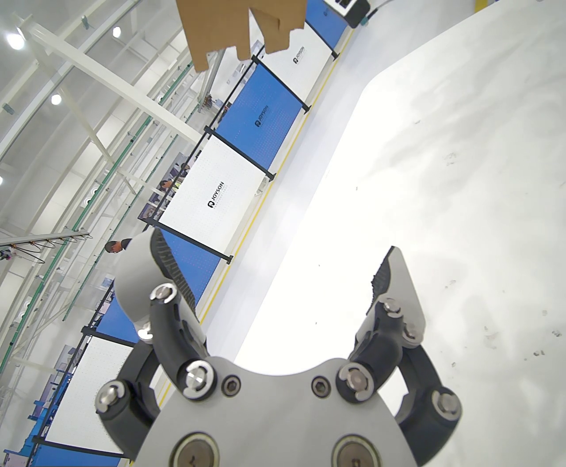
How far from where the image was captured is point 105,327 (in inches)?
85.69

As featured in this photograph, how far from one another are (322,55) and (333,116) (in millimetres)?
2053

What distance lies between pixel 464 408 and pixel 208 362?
23.8 cm

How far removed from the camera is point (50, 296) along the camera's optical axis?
406.3 centimetres

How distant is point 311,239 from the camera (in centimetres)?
47.9

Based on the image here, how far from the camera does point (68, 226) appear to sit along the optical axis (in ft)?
13.757

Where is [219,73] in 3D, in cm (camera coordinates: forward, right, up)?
(488.1, -132.9, 396.2)

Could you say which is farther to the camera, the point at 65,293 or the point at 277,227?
the point at 65,293

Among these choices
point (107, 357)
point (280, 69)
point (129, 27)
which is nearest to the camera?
point (107, 357)

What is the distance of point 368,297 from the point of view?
0.298 m

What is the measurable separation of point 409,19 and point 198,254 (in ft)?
11.988

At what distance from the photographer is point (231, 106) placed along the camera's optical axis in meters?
2.849

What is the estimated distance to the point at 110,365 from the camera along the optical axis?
2177 millimetres

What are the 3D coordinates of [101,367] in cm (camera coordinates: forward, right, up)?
(213.8, -188.2, -138.4)

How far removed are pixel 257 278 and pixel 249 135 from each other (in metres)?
2.057

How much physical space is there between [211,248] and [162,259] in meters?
2.645

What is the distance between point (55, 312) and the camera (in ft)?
13.332

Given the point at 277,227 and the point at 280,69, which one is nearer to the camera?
the point at 277,227

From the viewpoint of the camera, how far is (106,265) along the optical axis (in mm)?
4276

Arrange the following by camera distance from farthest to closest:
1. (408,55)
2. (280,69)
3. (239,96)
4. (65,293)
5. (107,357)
(65,293)
(280,69)
(239,96)
(107,357)
(408,55)

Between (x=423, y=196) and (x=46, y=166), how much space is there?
19.185 ft

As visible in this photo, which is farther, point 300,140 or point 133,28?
point 133,28

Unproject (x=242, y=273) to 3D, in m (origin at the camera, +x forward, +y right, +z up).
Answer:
(2.332, -0.368, -0.379)
